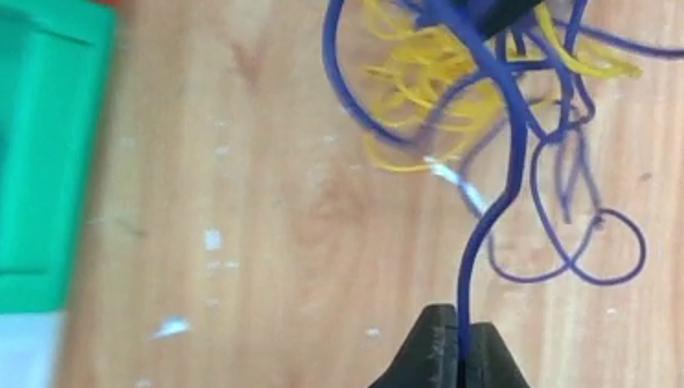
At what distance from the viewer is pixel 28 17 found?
0.31m

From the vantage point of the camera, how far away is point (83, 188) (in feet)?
1.09

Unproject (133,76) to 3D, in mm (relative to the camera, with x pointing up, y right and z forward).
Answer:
(49, -86, 353)

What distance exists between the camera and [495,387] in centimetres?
10.2

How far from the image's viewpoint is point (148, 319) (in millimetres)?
357

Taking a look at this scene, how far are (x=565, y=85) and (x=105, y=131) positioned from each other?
19.4cm

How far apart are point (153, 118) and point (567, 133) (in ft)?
0.57

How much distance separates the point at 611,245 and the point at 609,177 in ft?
0.10

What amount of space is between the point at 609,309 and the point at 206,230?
0.578 ft

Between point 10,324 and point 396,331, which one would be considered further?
point 396,331

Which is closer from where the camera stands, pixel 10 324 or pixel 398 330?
pixel 10 324

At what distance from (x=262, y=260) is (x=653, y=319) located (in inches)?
6.72

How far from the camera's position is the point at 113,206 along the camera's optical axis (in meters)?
0.36

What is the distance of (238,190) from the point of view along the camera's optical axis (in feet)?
1.15

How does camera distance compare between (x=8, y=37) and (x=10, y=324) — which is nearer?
(x=10, y=324)

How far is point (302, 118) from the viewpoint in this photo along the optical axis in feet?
1.13

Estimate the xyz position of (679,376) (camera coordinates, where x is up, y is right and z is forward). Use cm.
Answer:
(-7.9, 14.6, 32.4)

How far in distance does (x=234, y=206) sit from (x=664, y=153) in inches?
7.27

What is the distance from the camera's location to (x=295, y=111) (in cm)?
34.4

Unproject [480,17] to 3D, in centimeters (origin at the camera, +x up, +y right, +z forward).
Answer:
(2.2, 1.7, 9.9)

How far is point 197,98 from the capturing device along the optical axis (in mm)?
350
